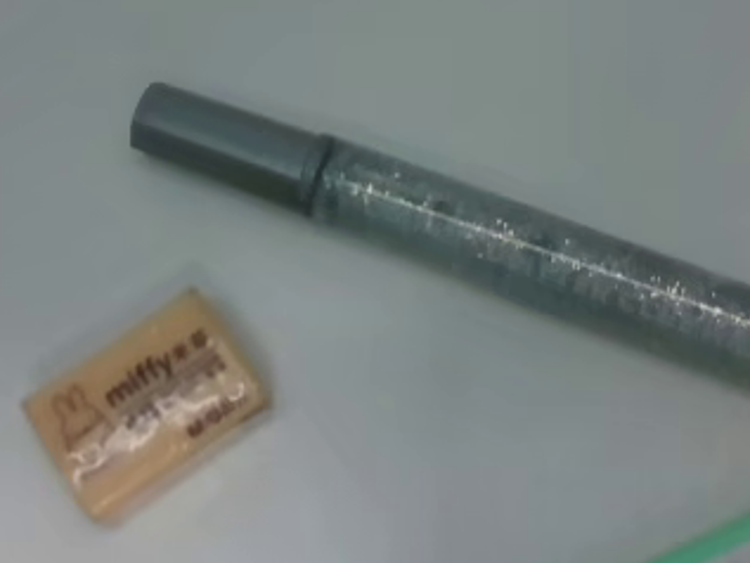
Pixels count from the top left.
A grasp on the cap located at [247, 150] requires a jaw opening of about 0.012 meters.
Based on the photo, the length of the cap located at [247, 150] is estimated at 0.032 meters.
